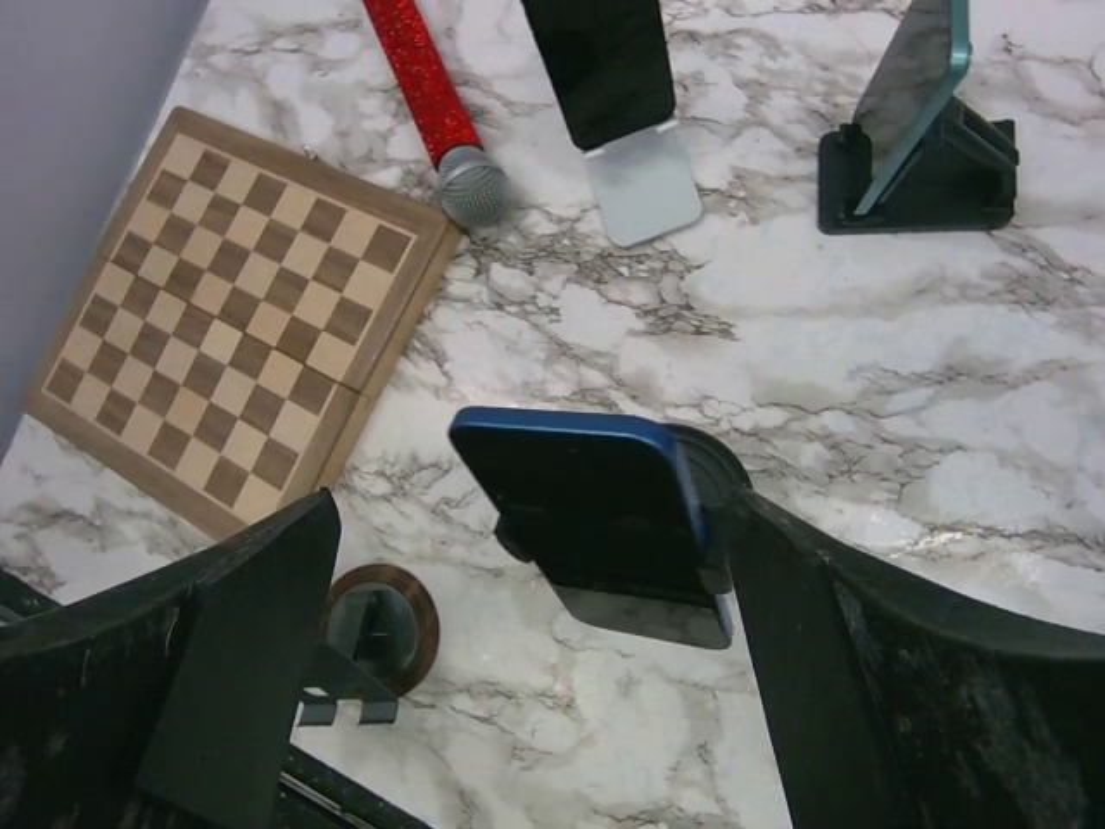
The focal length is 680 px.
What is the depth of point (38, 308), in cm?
60.9
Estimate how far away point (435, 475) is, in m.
0.486
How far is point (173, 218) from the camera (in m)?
0.551
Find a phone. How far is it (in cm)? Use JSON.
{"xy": [605, 50], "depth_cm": 39.0}
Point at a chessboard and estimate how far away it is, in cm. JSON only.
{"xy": [254, 292], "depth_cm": 51.9}
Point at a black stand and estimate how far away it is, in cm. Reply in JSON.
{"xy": [957, 182], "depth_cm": 42.1}
